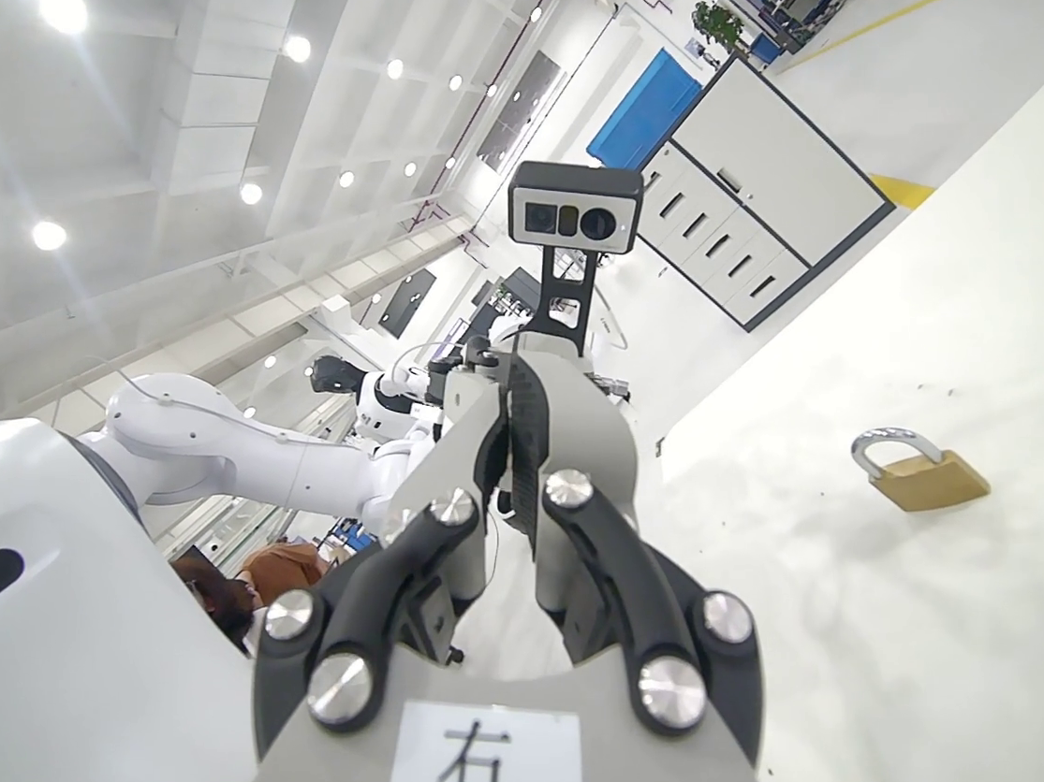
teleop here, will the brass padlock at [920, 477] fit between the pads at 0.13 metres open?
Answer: Yes.
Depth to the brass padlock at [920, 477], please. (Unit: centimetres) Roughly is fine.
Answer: 23 centimetres.
